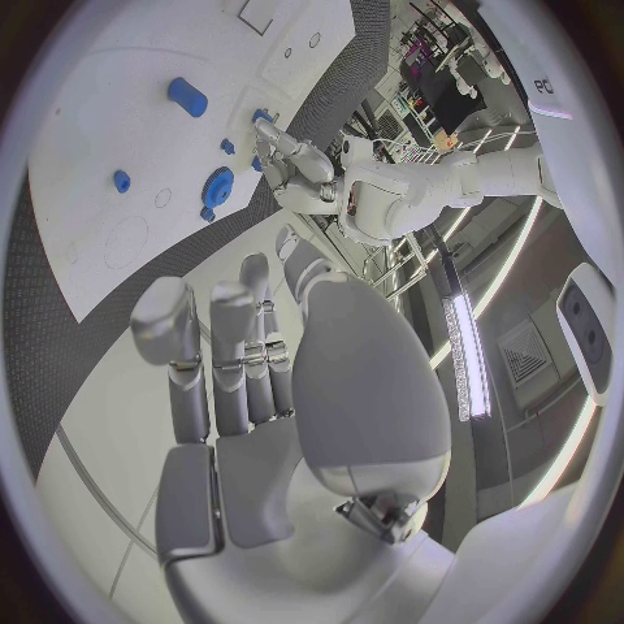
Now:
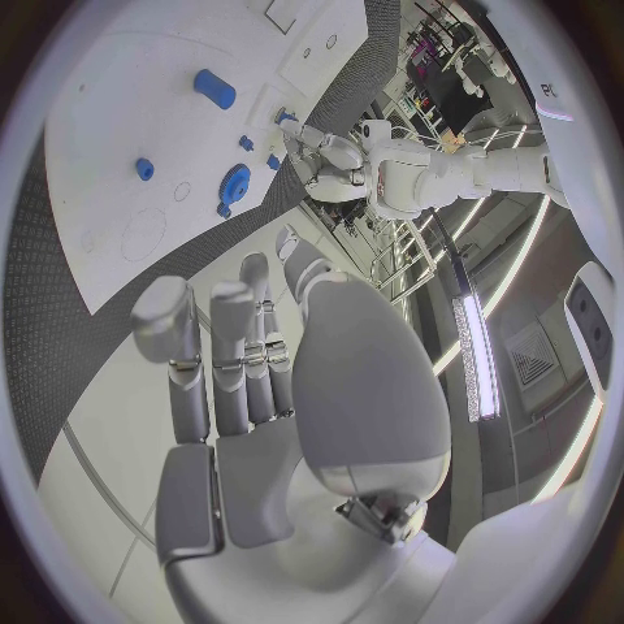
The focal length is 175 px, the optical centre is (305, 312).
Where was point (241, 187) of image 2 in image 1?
[224, 191]
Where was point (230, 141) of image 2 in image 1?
[210, 145]
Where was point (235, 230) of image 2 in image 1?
[221, 233]
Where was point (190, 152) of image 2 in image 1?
[169, 160]
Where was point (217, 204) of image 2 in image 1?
[200, 208]
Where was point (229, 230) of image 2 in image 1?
[214, 233]
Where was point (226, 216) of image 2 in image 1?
[210, 220]
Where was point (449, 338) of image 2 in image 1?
[440, 338]
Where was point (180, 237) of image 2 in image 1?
[163, 242]
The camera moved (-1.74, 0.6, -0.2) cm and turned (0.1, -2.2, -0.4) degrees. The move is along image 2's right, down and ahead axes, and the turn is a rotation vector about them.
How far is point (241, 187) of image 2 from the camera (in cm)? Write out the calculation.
Same point in image 1: (224, 191)
Lens distortion: too large to triangulate
Depth ≈ 25.2 cm
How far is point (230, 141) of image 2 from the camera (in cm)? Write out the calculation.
Same point in image 1: (210, 145)
Lens distortion: too large to triangulate
Depth ≈ 17.8 cm
